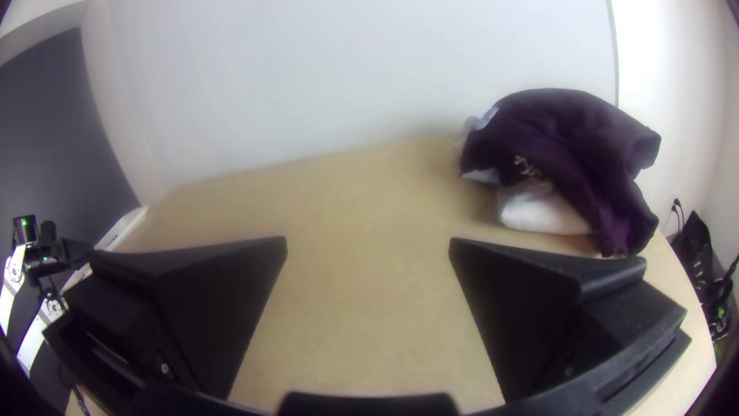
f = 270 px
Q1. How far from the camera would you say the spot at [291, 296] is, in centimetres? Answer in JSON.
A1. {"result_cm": 27.5}

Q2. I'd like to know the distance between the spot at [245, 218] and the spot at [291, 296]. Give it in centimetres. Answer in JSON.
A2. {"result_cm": 25.2}

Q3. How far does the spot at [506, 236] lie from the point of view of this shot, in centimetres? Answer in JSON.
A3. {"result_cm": 26.5}

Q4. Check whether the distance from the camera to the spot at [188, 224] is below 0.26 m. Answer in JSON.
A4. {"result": false}

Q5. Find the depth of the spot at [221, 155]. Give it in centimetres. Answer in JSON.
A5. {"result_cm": 86.6}

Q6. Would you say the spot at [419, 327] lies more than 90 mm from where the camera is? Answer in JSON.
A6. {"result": true}

